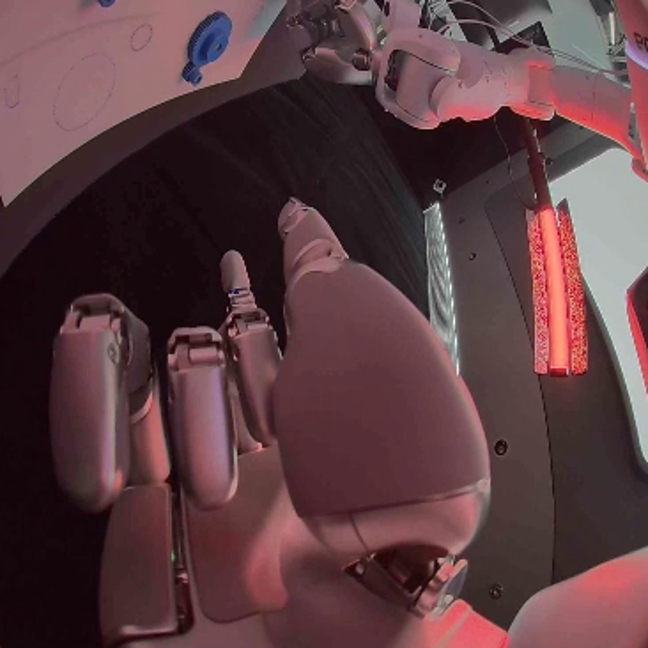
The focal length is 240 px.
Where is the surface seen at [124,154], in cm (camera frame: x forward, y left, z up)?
(20.6, 25.5, 17.3)

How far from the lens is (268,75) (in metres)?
0.425

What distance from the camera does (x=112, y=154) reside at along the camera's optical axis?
18.2 centimetres

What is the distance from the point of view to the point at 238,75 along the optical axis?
11.98 inches

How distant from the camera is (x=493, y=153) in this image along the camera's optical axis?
7.659 feet

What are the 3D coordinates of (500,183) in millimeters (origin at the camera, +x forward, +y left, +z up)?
(2118, -2037, 1227)

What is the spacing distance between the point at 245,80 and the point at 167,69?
262mm

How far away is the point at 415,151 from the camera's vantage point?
8.308ft

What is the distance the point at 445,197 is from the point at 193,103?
320.0 centimetres

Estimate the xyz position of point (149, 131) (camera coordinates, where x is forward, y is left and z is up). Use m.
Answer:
(0.224, 0.235, 0.209)

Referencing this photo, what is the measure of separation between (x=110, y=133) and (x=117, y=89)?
0.185 feet

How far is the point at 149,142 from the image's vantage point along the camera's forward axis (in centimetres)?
24.1

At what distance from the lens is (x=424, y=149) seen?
250.9 cm

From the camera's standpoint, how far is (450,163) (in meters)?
2.522

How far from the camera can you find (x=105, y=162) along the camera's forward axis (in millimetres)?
178
